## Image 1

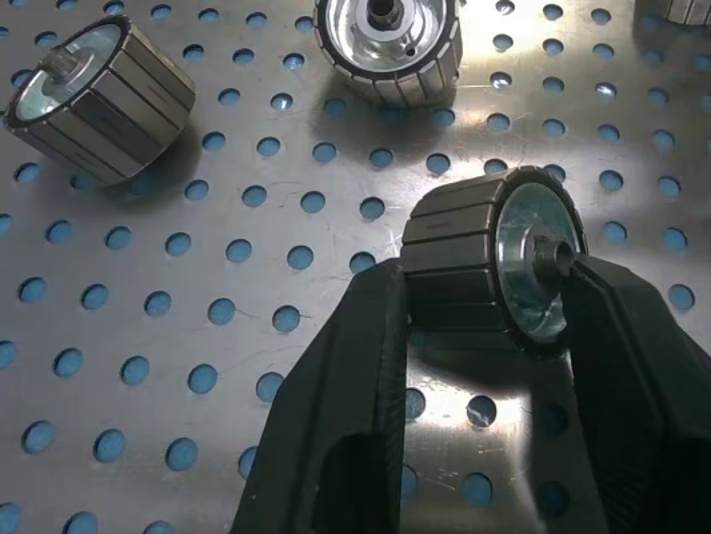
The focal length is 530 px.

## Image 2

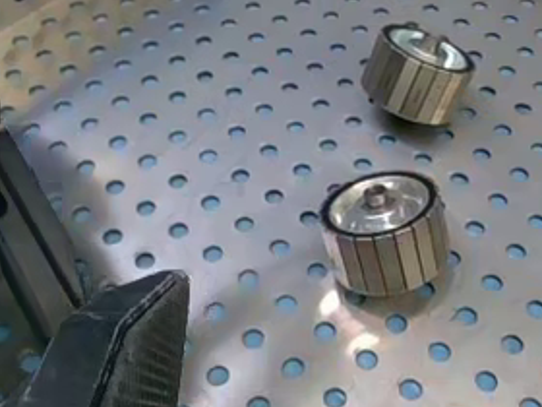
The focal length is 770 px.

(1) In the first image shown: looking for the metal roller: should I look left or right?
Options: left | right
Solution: left
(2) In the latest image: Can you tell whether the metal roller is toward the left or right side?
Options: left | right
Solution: right
